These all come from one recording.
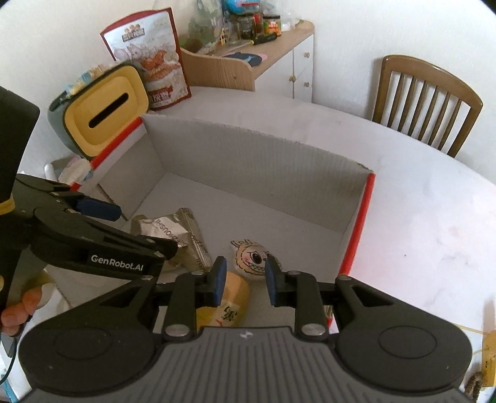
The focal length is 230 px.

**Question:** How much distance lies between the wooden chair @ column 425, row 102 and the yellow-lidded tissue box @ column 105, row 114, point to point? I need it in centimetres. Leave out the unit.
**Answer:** 106.5

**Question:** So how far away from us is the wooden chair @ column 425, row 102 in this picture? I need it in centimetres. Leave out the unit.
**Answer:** 65.5

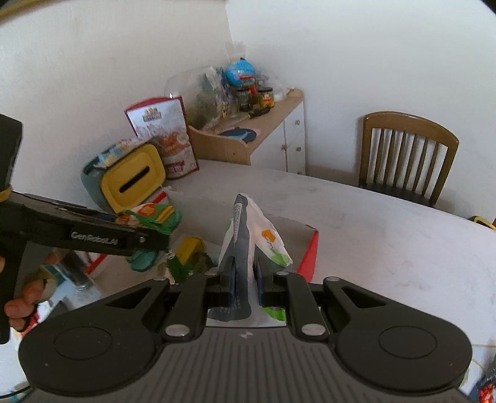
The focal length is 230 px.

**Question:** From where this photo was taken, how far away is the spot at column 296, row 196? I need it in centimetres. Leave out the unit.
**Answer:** 50.7

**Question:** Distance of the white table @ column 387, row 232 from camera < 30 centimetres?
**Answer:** no

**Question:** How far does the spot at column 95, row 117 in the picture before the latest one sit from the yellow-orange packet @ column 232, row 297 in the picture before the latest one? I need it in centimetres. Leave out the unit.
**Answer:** 38.8

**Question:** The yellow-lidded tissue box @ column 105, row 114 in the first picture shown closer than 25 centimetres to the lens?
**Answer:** no

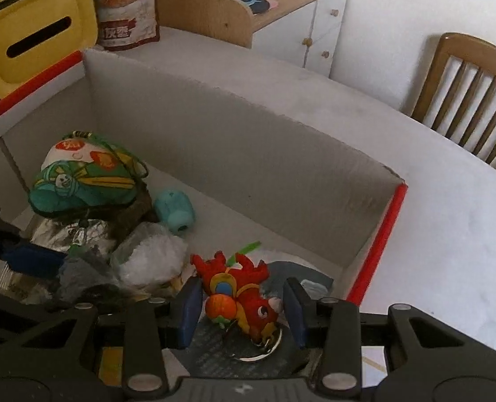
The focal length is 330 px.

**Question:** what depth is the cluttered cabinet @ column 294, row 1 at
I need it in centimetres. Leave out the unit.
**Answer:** 58.0

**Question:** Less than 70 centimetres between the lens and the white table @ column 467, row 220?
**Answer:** yes

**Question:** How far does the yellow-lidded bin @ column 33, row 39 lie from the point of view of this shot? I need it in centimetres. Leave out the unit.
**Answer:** 31.9

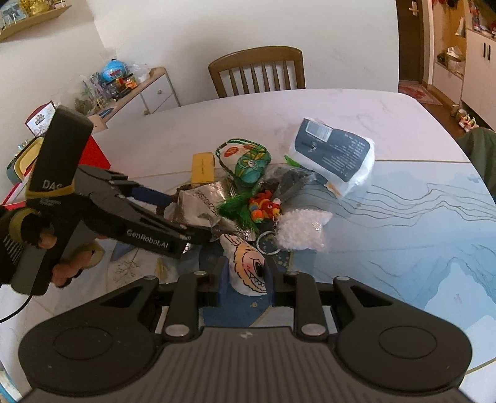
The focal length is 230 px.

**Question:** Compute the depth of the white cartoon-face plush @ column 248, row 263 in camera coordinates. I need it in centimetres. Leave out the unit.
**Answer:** 12.5

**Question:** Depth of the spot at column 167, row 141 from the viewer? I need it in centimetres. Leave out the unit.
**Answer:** 47.6

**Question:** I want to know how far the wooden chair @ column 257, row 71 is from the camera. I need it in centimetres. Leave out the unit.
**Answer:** 100.2

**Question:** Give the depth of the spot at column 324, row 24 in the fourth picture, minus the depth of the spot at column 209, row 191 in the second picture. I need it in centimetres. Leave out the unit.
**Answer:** 24.2

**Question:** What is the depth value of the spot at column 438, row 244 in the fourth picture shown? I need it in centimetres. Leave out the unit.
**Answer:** 18.8

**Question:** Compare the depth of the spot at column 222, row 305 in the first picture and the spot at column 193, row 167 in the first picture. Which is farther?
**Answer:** spot at column 193, row 167 in the first picture

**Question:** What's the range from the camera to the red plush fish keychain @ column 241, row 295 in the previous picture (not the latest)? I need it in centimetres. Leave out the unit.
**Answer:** 13.1

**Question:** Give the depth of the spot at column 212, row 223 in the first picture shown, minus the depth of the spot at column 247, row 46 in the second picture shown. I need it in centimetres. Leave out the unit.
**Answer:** -66.7

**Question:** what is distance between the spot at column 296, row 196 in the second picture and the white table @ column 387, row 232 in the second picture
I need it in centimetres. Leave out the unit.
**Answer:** 21.5

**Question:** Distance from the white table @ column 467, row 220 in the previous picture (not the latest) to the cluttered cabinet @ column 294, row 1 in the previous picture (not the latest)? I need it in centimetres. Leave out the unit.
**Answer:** 52.9

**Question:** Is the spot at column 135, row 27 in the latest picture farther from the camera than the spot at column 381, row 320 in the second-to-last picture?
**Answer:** yes

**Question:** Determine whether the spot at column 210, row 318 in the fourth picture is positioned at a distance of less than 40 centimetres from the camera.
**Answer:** yes

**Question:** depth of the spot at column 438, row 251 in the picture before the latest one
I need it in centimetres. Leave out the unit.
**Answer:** 27.5

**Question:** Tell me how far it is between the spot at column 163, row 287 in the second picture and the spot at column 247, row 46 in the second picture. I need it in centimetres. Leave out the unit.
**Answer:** 120.1

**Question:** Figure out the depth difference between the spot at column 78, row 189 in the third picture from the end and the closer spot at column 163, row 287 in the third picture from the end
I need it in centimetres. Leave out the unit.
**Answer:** 45.5

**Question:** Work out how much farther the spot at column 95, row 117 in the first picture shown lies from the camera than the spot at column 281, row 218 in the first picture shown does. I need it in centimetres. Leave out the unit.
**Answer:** 6.3

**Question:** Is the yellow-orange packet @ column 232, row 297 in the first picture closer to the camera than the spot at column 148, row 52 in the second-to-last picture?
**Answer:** yes

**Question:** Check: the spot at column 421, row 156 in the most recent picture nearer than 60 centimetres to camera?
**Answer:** yes

